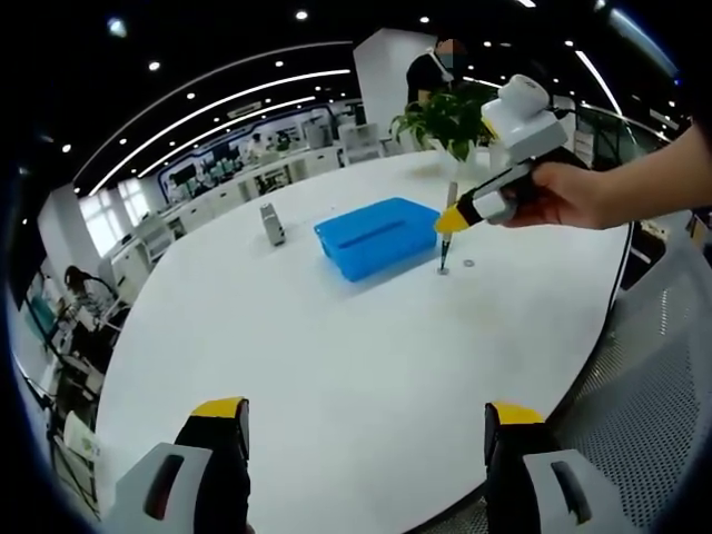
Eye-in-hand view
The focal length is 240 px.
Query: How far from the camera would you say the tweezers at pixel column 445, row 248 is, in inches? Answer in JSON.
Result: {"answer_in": 11.3}
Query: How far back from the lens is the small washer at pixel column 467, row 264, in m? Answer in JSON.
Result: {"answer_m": 0.311}
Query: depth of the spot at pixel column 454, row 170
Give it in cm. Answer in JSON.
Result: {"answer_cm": 71.6}
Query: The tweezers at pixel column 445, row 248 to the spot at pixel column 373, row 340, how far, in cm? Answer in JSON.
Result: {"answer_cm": 14.8}
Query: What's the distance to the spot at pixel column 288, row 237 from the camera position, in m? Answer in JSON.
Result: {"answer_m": 0.486}
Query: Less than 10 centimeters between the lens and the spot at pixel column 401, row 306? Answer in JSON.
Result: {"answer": false}
